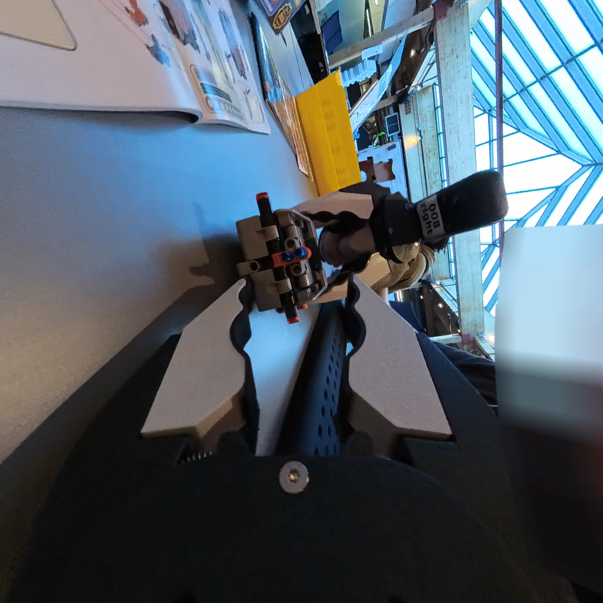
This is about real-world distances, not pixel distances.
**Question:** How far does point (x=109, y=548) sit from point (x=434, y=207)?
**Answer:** approximately 11.7 inches

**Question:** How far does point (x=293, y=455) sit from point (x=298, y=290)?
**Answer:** approximately 4.5 inches

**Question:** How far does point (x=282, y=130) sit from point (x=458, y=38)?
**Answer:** approximately 292.4 inches

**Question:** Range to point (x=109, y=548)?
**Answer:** approximately 1.6 inches

